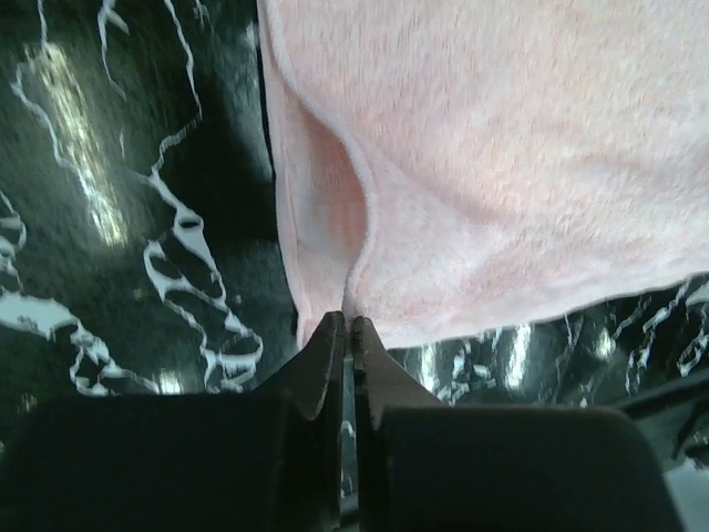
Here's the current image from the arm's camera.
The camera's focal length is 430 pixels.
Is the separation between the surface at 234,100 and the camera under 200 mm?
yes
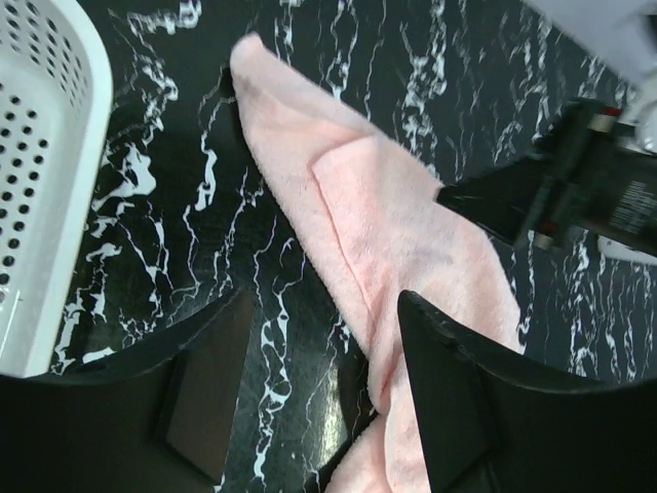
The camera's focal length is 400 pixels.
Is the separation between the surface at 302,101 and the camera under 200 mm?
no
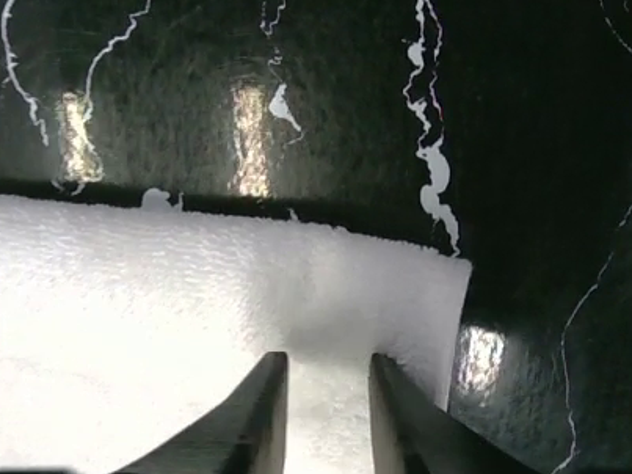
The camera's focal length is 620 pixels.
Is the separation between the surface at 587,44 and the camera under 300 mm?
yes
